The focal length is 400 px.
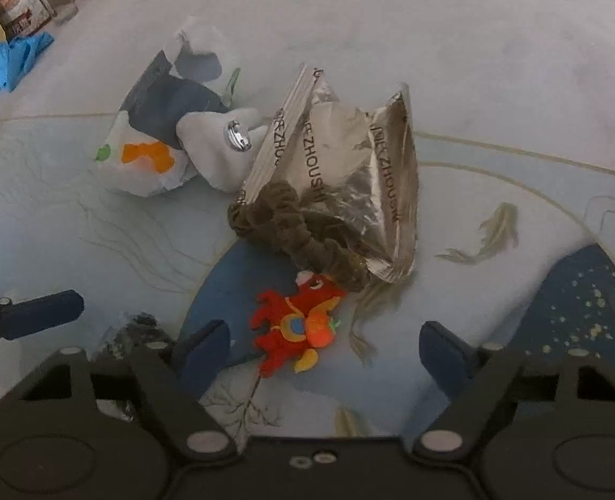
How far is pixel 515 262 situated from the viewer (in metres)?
0.176

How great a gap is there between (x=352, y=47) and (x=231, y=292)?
8.11 inches

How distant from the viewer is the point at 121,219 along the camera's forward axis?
0.239 meters

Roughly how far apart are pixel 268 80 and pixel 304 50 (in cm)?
4.3

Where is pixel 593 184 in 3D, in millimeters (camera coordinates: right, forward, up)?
(166, 185, 37)

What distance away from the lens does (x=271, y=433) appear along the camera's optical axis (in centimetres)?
16.2

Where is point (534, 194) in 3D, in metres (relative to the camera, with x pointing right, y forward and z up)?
(0.124, 0.190, 0.030)

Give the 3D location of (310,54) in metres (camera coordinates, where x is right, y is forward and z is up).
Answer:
(0.001, 0.281, 0.150)

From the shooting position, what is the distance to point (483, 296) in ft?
0.565

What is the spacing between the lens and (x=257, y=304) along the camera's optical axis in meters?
0.190

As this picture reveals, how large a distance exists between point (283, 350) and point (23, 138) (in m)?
0.367

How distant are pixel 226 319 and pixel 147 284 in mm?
56

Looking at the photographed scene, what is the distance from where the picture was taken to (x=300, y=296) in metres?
0.179

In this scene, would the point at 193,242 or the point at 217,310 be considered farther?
the point at 193,242

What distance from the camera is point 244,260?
20.6 cm

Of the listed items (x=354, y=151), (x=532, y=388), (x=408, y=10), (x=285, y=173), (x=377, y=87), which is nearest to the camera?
(x=532, y=388)

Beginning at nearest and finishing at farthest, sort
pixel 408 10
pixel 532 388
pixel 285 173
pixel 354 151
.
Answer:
pixel 532 388 < pixel 354 151 < pixel 285 173 < pixel 408 10

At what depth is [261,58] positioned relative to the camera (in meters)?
0.290

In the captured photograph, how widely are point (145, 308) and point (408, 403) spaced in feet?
0.471

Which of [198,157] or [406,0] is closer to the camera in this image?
[198,157]

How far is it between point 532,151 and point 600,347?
4.73 inches

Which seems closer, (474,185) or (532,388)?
(532,388)

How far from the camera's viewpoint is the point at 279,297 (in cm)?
18.1
